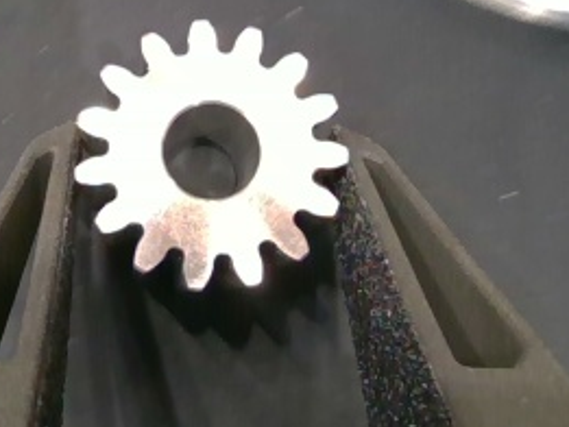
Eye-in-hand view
the spot at (x=11, y=149) distance from lens - 126mm
camera range to the spot at (x=284, y=1) - 142mm
the spot at (x=465, y=310) camera distance - 94mm
farther from lens, the spot at (x=201, y=75) or the spot at (x=339, y=96) - The spot at (x=339, y=96)
range the spot at (x=11, y=149) to the spot at (x=515, y=364) - 91mm
direct distance the spot at (x=339, y=96)–the spot at (x=465, y=310) - 60mm
nearest to cam (the spot at (x=330, y=194)|the spot at (x=515, y=364)) - The spot at (x=515, y=364)
